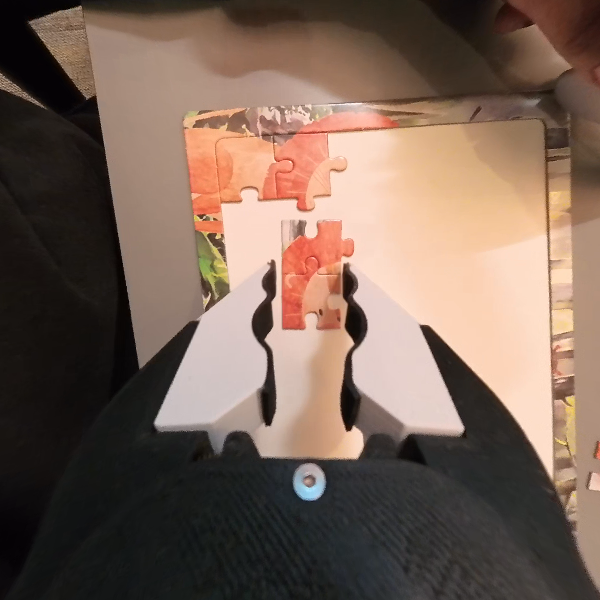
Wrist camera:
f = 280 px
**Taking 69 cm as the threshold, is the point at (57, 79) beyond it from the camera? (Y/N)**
N.

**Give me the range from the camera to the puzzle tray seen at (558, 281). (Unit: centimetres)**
15.8 cm.

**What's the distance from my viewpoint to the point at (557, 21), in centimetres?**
9.8 cm.

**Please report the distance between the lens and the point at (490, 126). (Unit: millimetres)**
150 mm.

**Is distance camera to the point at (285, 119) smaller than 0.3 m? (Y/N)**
Y.

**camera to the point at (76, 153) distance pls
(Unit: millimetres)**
172 mm.

